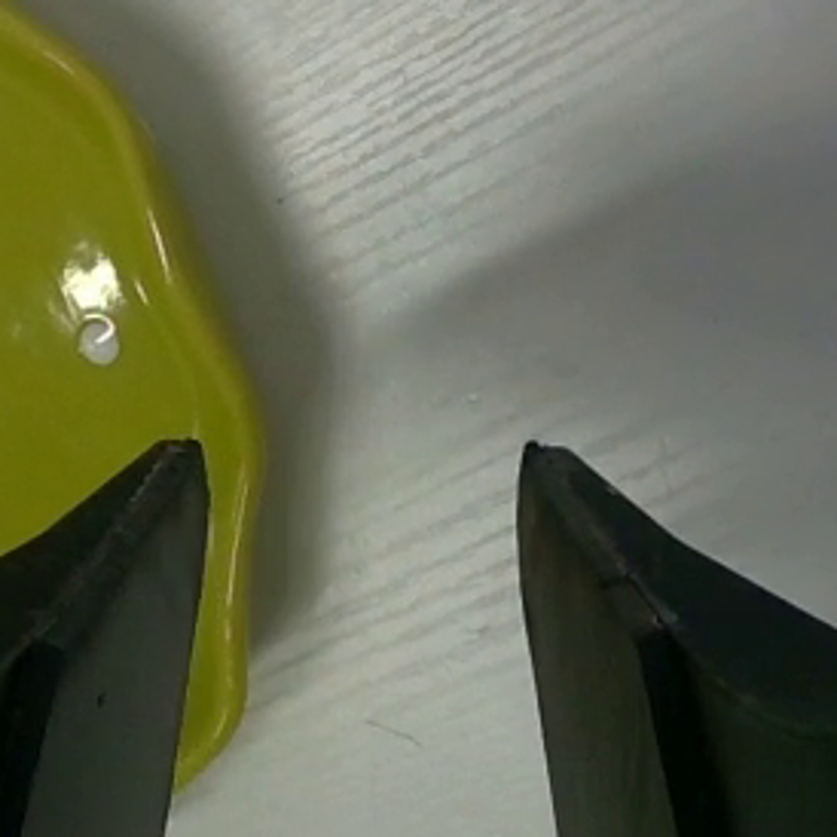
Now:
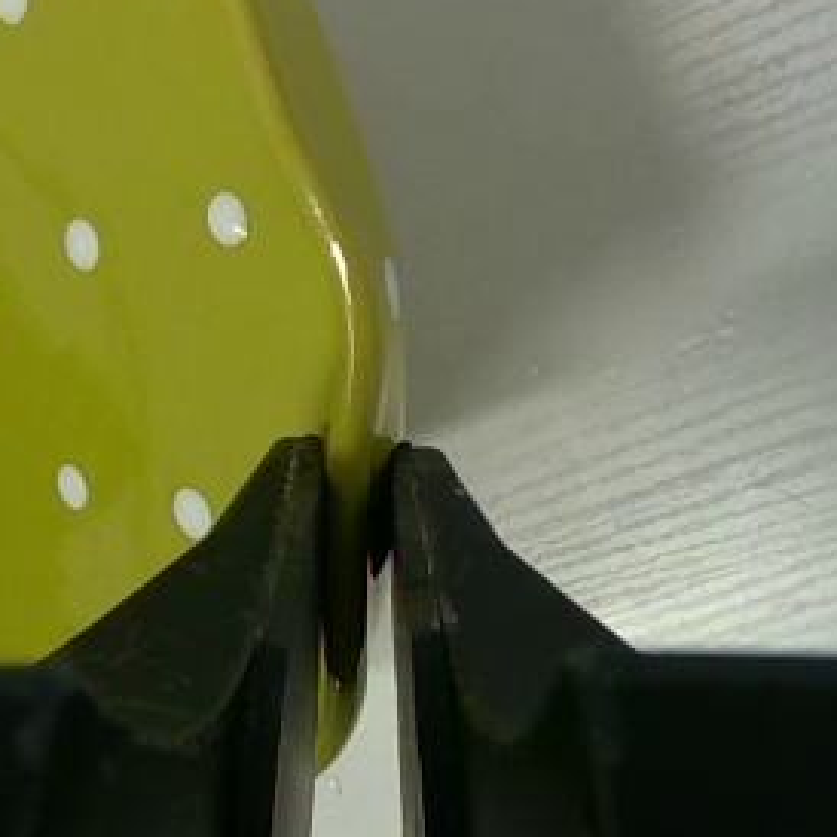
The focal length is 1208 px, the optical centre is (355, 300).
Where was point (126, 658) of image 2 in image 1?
on the gripper
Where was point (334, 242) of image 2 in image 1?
moved
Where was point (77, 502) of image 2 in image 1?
moved
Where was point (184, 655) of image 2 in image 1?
on the gripper
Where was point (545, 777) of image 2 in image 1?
on the gripper
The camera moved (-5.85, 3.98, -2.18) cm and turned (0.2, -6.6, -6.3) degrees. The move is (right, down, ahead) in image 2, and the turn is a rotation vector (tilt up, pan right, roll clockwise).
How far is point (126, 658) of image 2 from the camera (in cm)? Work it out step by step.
Match in image 1: it moves with the camera, so can't triangulate
Estimated depth ≈ 8.0 cm
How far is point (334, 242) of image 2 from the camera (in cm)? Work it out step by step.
Match in image 1: it moved, so can't triangulate
Estimated depth ≈ 14.5 cm
